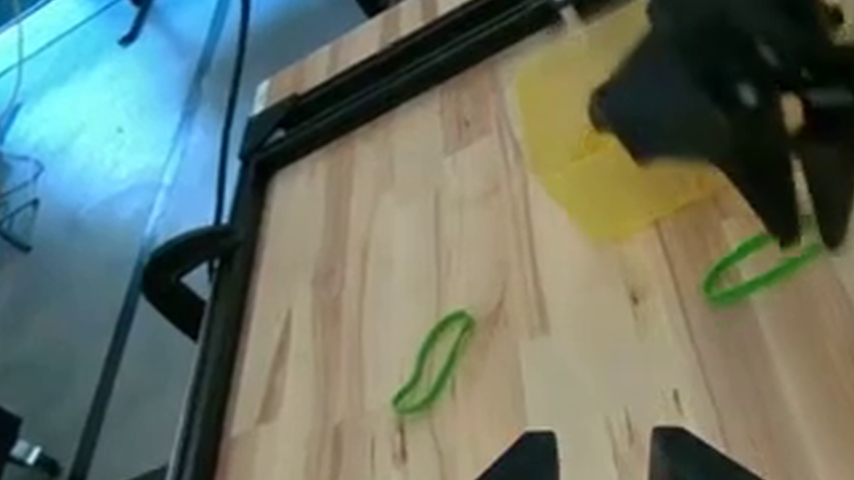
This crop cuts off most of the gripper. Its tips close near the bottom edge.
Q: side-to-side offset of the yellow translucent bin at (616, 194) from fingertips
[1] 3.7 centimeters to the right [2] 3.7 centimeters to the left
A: 1
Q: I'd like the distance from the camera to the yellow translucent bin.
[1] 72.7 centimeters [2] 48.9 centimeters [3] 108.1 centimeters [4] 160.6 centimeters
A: 2
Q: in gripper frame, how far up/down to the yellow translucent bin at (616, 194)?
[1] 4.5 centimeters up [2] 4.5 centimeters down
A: 2
